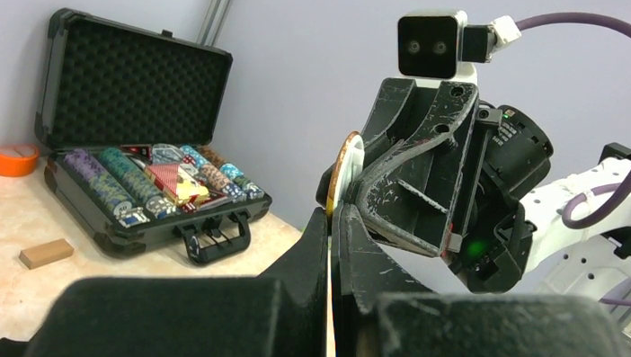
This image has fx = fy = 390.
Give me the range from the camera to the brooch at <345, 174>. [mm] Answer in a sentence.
It's roughly 156 millimeters from the lens.
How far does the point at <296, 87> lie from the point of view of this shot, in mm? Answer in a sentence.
I'd say 824 millimeters.
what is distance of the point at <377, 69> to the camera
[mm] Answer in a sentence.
It's roughly 762 millimeters from the lens.
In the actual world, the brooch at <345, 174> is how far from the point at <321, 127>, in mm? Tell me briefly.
Estimated: 678 millimeters.
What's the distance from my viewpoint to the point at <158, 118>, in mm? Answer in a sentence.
The depth is 753 millimeters.
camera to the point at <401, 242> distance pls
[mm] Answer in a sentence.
I'd say 187 millimeters.
